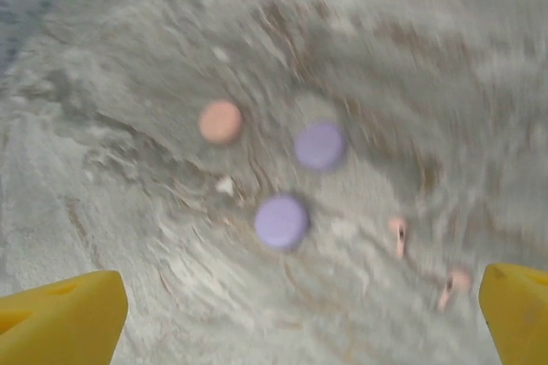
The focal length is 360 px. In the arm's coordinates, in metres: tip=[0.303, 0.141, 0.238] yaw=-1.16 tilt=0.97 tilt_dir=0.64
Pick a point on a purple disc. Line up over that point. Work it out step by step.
Purple disc: at (282, 223)
Going straight down, the gripper lands at: (395, 321)
Gap right in the picture ≈ -0.085 m
Gap up in the picture ≈ 0.081 m
Picture right, in the arm's axes = (cos(yaw), sin(yaw)) = (cos(-1.16), sin(-1.16)) = (0.399, -0.917)
Picture up, in the arm's axes = (-sin(yaw), cos(yaw)) = (0.917, 0.399)
Move = gap right · picture right + gap up · picture up = -0.085 · (0.399, -0.917) + 0.081 · (0.917, 0.399) = (0.040, 0.110) m
New position = tip + move = (0.303, 0.141) + (0.040, 0.110) = (0.343, 0.251) m
Length of the move = √(0.040² + 0.110²) = 0.117 m
Lined up before moving (within 0.02 m)? 0.117 ≥ 0.02, so no
